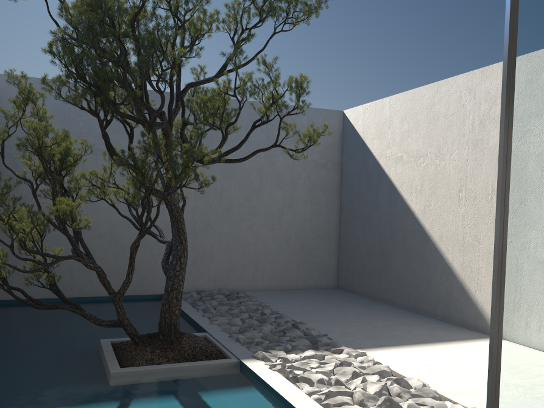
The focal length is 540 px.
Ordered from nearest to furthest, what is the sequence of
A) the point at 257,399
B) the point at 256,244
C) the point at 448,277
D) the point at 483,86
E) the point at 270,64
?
the point at 257,399 → the point at 270,64 → the point at 483,86 → the point at 448,277 → the point at 256,244

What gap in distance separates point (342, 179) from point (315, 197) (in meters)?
0.51

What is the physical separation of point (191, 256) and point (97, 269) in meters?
3.34

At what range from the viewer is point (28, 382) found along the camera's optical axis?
12.4 ft

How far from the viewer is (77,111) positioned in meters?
6.98

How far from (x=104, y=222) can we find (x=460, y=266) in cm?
447

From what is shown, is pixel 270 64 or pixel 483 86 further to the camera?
pixel 483 86

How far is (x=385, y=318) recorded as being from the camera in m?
6.11

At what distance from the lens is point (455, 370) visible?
4143 millimetres

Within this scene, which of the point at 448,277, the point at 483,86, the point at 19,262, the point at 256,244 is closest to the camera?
the point at 483,86

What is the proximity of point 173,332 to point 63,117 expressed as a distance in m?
3.76

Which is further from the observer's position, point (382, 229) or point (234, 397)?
point (382, 229)

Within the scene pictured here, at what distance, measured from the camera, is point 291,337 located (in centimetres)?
501

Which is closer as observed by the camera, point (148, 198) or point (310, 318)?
point (148, 198)

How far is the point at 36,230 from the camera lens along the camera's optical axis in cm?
426

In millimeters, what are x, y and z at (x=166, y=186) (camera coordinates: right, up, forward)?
(-872, 146, 4464)

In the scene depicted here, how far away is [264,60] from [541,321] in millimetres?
2525

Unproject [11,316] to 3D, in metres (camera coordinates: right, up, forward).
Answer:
(-2.88, -1.24, 5.95)

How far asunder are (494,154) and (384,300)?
260cm

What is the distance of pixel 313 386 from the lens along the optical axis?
12.3 ft

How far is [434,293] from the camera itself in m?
6.22

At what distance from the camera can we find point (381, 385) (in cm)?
359

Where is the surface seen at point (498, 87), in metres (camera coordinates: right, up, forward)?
(2.28, 1.17, 5.45)
